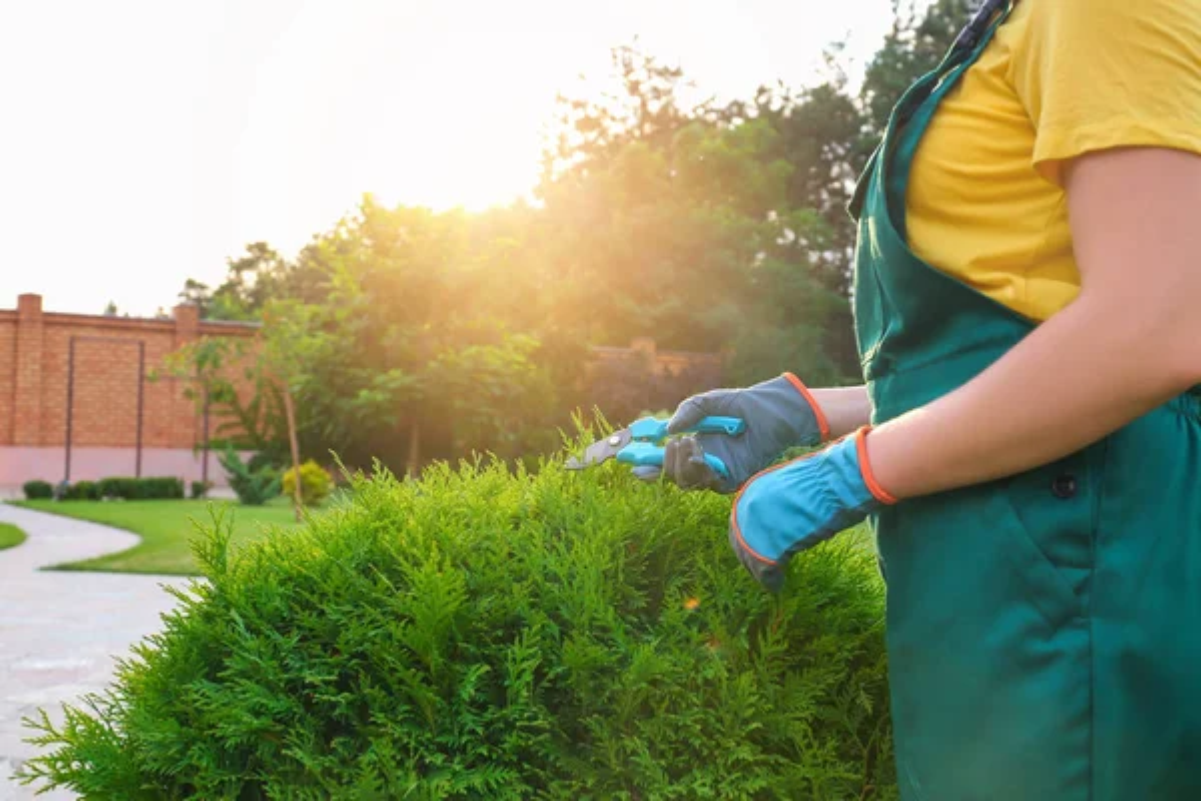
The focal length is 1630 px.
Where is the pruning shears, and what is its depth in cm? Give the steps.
Location: (651, 443)
Opposite edges: (567, 461), (745, 429)
Apparent size = √((745 − 567)² + (461 − 429)²) = 181 px
Real size ≈ 20.9 cm
Distance = focal length × real size ÷ apparent size = 1630 × 20.9 ÷ 181 = 188.2 cm
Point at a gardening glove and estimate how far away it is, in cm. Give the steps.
Location: (743, 451)
Opposite edges: (637, 475), (815, 401)
Apparent size = √((815 − 637)² + (475 − 401)²) = 193 px
Real size ≈ 21.0 cm
Distance = focal length × real size ÷ apparent size = 1630 × 21.0 ÷ 193 = 177.4 cm
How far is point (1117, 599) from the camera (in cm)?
136.0
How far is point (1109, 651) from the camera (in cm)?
135.8
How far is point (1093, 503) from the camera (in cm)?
137.8
